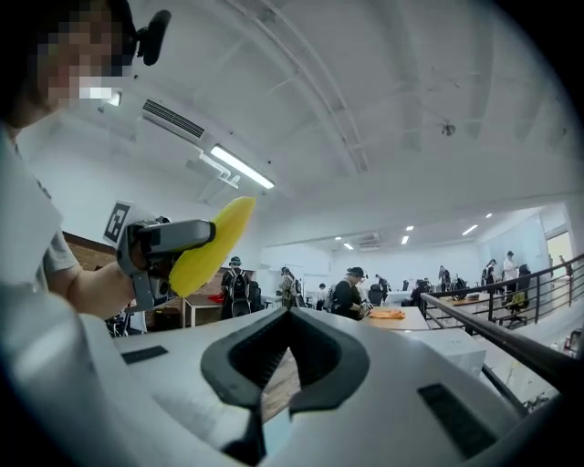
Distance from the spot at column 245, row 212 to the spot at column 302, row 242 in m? Approx. 3.02 metres.
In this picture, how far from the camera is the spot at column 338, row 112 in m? Approx. 1.47 metres.
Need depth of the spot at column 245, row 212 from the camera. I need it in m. Approx. 0.17 metres.
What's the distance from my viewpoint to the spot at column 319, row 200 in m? Approx. 2.99 metres.
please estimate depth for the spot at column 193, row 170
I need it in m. Approx. 2.26 metres.
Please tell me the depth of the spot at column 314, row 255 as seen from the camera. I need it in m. Approx. 6.03 metres.
